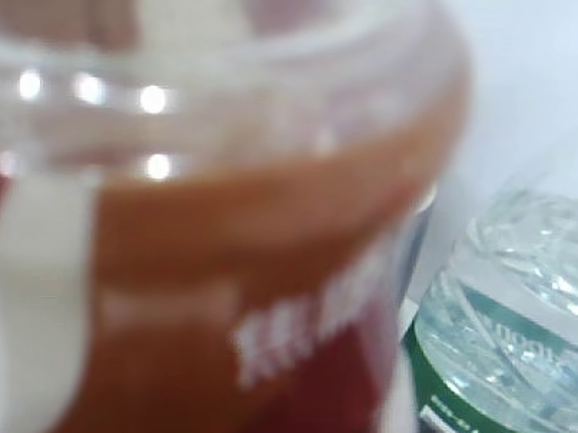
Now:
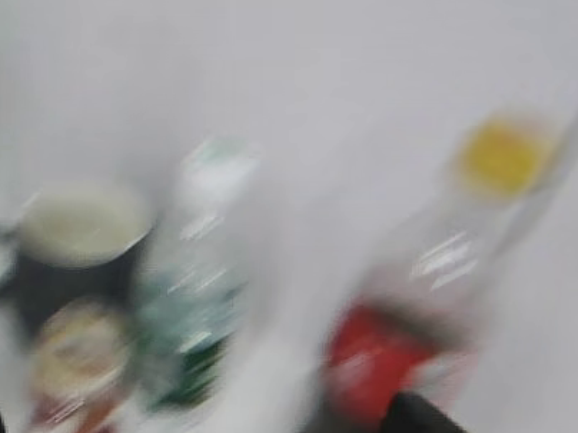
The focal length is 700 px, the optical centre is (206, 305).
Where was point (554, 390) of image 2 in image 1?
out of view
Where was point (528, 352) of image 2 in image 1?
out of view
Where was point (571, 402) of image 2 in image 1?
out of view
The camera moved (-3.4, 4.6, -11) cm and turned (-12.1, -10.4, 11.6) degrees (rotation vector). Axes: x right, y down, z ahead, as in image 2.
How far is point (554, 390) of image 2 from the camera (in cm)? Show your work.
In image 1: out of view, so can't triangulate
Depth ≈ 28.5 cm
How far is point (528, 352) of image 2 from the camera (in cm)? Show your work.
In image 1: out of view, so can't triangulate
Depth ≈ 29.4 cm
